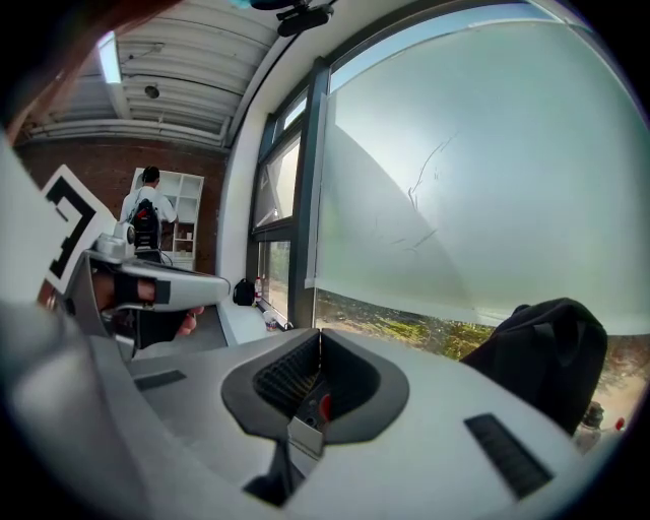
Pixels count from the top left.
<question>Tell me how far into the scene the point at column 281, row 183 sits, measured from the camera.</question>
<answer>Approximately 126.1 cm.</answer>
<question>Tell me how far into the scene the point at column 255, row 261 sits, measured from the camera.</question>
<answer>Approximately 146.1 cm.</answer>
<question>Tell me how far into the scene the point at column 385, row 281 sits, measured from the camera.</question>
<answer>Approximately 50.3 cm.</answer>
